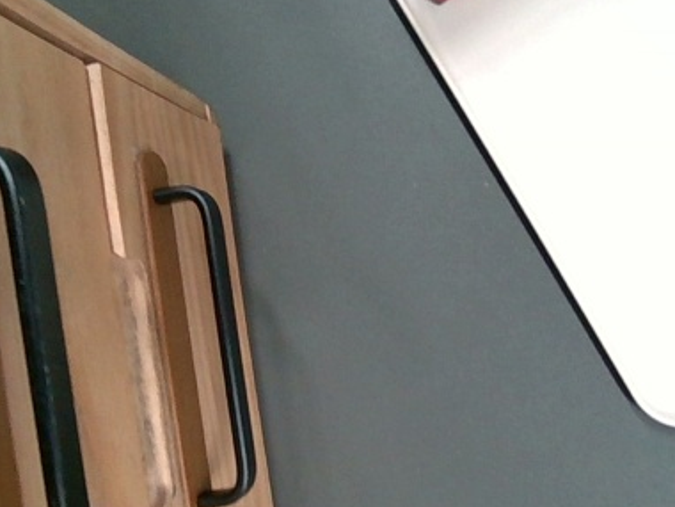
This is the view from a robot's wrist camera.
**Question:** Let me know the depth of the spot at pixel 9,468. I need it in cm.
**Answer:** 22

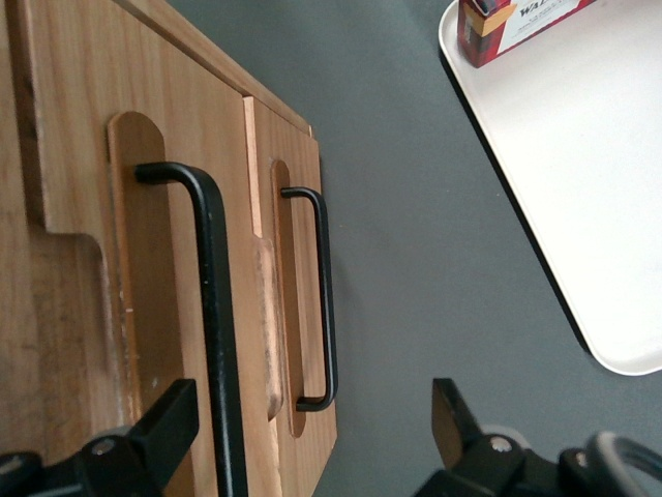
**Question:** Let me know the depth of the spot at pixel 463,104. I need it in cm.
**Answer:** 38

